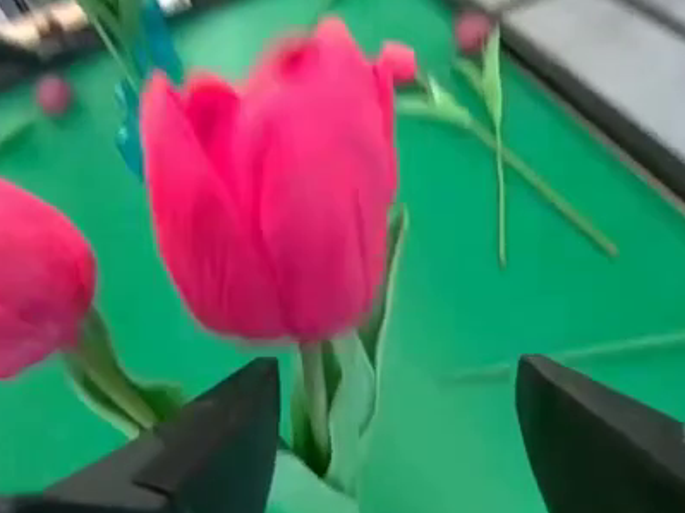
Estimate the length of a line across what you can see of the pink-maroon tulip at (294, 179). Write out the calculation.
Actual size ≈ 4.7 cm
Opposite edges: (146, 156), (394, 195)
Size in the image = √((394 - 146)² + (195 - 156)²) = 251 px
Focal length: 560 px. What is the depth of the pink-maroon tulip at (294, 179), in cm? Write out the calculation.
Distance = focal length · actual size / size in the image = 560 · 4.7 / 251 = 10.5 cm
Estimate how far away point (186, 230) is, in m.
0.098
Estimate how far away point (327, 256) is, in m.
0.105
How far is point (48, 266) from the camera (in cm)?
9.9
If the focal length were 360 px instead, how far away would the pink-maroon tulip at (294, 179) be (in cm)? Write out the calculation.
Distance = focal length · actual size / size in the image = 360 · 4.7 / 251 = 6.7 cm
